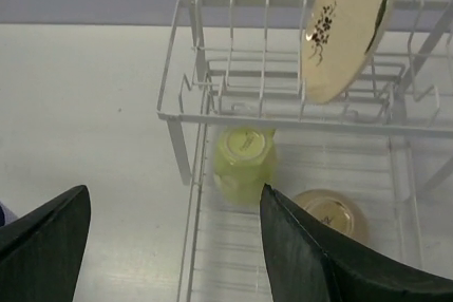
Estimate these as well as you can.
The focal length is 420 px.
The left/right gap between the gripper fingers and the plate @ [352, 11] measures 152 mm to the right.
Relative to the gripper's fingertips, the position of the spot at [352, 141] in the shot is higher.
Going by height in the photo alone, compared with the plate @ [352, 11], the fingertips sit lower.
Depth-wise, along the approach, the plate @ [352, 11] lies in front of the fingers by 253 mm.
